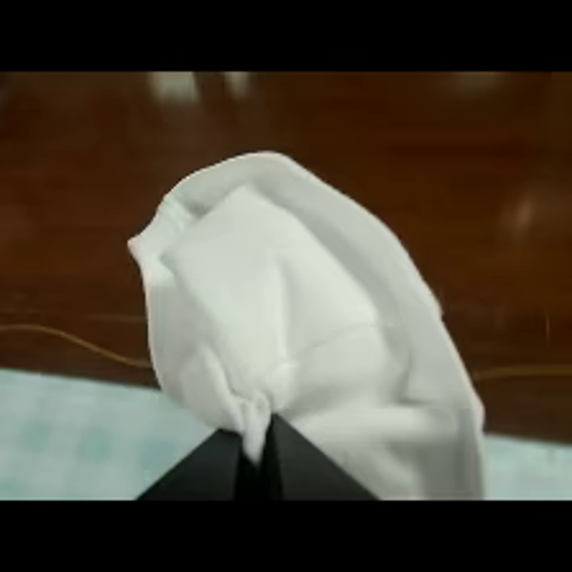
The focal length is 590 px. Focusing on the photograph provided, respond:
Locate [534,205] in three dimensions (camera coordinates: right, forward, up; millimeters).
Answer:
(318, 652, 125)

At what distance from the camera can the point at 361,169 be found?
730 millimetres

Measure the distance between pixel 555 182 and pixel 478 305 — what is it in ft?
0.62

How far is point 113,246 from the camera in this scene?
0.73 m

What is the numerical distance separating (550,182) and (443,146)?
0.431 ft

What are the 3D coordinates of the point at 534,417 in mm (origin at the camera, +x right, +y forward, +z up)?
(262, 536, -91)

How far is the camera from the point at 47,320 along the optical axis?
69.4cm

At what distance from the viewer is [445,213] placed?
0.67 meters

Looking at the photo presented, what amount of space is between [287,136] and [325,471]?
696mm

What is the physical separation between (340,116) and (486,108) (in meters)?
0.18

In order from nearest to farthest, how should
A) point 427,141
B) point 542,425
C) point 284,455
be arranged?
1. point 284,455
2. point 542,425
3. point 427,141

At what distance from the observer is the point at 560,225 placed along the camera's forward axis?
63.1 centimetres

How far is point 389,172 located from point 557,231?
0.20m

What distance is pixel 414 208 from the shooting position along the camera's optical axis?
0.68 m

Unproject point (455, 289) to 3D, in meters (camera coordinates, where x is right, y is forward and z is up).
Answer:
(0.218, 0.616, 0.029)

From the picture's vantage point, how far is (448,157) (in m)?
0.72

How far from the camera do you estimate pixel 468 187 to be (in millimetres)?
685

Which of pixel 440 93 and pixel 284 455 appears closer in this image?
pixel 284 455

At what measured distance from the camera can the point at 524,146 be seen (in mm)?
701

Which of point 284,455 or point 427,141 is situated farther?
point 427,141

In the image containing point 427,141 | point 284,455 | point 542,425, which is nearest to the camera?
point 284,455

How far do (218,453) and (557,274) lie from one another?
1.818 feet
